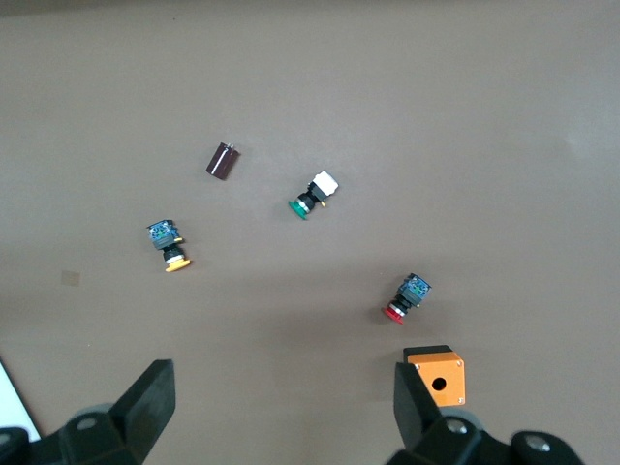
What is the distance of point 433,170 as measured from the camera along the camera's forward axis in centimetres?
59.9

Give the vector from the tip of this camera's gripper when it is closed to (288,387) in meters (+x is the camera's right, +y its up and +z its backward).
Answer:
(-0.030, -0.200, -0.466)

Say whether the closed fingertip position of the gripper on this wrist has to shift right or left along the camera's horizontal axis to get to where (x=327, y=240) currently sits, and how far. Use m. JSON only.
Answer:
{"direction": "right", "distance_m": 0.036}

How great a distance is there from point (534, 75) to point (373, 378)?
21.81 inches

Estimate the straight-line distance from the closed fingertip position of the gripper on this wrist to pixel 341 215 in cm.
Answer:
45.4

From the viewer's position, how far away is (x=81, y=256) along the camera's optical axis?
2.008 ft

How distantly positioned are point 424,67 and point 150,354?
64.6cm

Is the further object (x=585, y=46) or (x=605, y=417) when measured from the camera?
(x=605, y=417)

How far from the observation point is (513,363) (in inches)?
24.61

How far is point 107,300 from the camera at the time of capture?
61.8 cm

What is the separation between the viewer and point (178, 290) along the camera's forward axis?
2.024ft

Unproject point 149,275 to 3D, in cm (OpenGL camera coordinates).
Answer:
(-26.8, -6.8, -61.5)

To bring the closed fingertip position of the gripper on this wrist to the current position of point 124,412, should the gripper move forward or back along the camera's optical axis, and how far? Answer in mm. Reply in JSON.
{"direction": "back", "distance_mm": 49}

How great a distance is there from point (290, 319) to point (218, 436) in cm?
24.1

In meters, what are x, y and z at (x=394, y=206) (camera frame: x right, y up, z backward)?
(0.132, 0.044, -0.604)

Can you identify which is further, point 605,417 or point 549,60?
point 605,417

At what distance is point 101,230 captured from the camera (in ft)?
1.997

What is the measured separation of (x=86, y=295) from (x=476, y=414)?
685mm

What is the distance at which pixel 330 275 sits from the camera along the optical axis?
0.614 metres

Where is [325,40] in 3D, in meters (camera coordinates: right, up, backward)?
(0.021, 0.303, -0.583)

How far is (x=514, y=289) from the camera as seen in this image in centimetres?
61.5

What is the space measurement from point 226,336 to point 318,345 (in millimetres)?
154

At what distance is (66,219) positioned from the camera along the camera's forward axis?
607 mm

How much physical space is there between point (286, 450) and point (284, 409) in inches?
2.98
